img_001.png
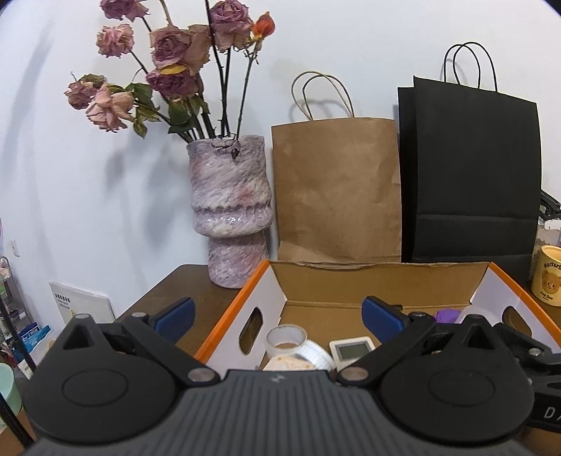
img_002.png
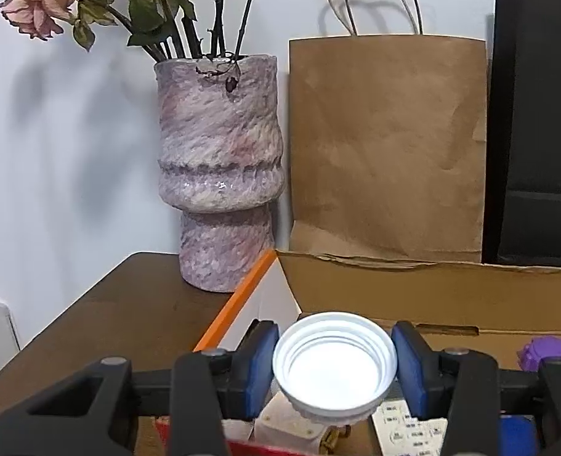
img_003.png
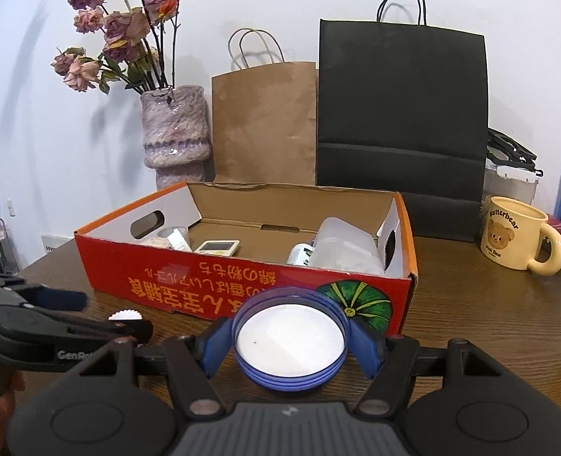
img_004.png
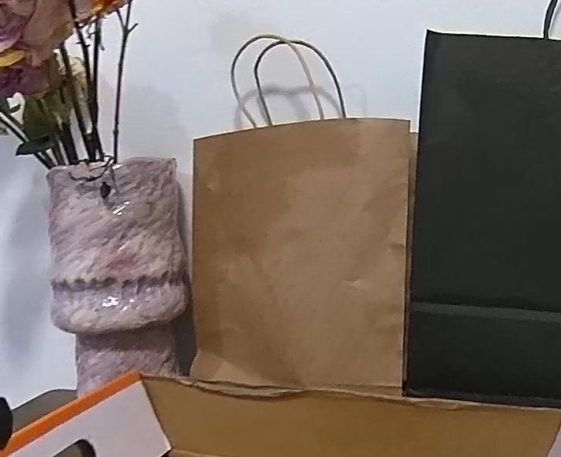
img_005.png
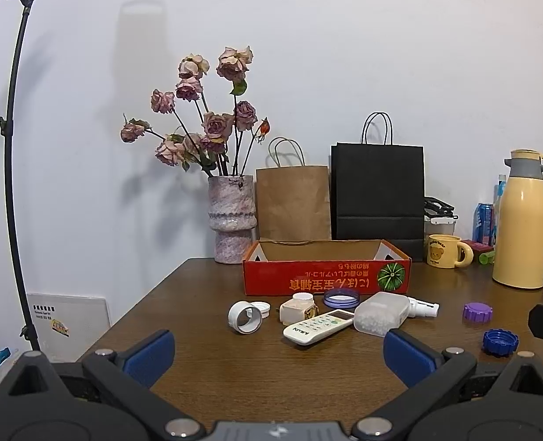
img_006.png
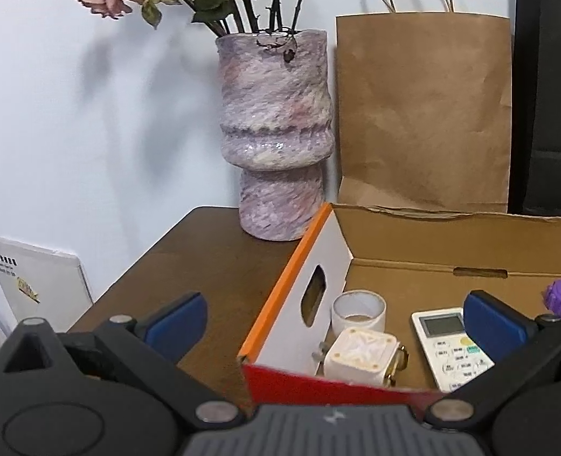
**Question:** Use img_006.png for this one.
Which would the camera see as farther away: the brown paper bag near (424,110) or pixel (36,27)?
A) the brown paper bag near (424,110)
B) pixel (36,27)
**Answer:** B)

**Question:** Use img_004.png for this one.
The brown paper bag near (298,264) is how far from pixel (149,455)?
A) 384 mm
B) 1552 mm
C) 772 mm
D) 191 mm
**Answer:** D)

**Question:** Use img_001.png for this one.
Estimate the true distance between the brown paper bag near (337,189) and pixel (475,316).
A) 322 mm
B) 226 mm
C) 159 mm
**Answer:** A)

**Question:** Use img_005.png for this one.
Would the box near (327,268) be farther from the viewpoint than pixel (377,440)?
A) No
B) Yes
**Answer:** B)

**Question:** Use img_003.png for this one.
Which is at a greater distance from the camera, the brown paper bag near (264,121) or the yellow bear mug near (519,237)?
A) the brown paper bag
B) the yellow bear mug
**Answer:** A)

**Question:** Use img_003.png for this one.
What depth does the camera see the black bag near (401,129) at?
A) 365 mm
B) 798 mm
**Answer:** A)

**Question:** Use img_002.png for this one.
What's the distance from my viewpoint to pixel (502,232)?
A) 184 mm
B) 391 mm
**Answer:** B)

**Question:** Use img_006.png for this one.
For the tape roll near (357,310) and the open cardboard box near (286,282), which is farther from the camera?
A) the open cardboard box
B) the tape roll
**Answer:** B)

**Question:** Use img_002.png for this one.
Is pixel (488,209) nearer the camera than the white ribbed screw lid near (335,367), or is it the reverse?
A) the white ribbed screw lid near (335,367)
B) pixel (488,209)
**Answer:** A)

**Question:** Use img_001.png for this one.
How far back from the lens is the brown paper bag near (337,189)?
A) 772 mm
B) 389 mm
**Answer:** B)

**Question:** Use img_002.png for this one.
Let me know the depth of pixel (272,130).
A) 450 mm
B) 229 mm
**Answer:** A)

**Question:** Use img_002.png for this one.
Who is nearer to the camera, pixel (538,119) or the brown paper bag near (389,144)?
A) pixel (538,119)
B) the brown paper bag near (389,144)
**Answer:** A)

